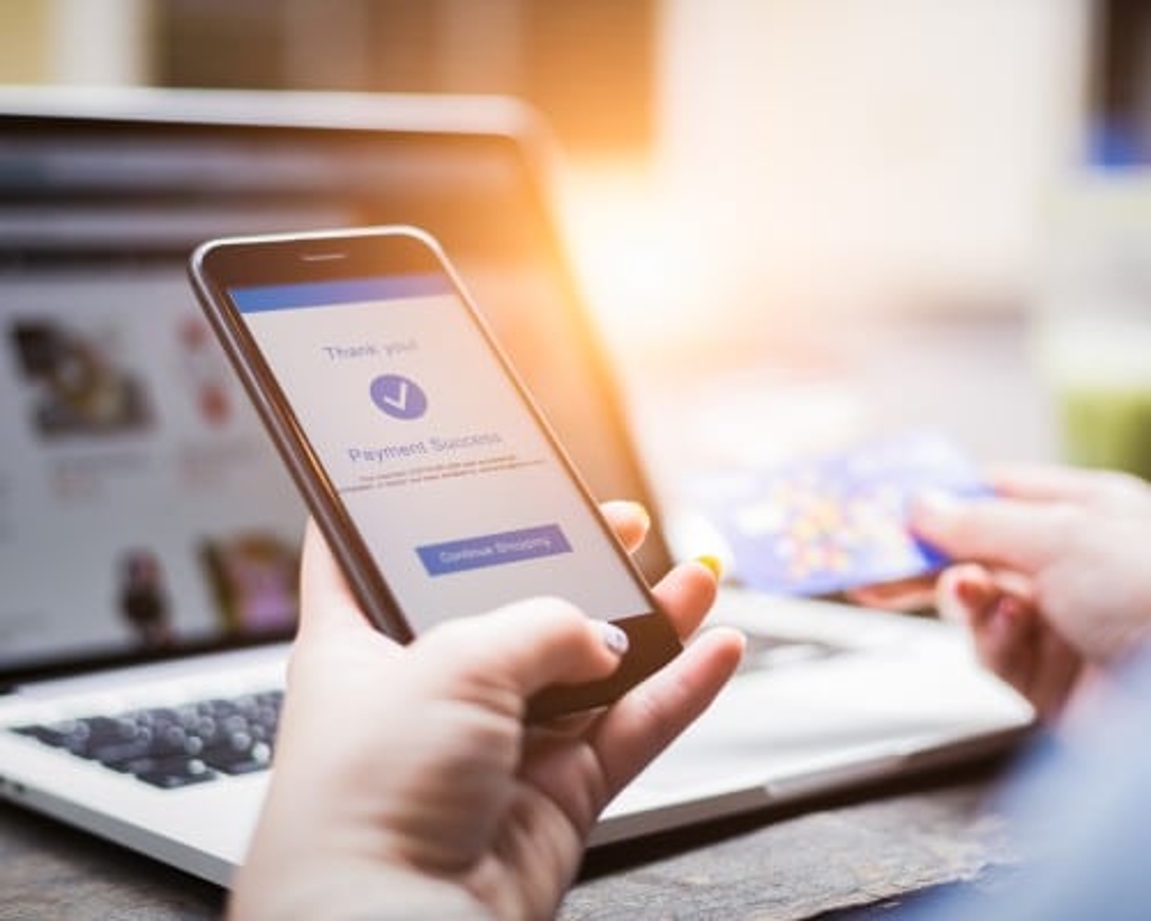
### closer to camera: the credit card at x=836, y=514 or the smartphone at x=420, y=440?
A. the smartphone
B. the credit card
A

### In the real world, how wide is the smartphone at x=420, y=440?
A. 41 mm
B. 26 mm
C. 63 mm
C

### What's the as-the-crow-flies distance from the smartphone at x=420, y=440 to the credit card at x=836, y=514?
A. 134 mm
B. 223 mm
B

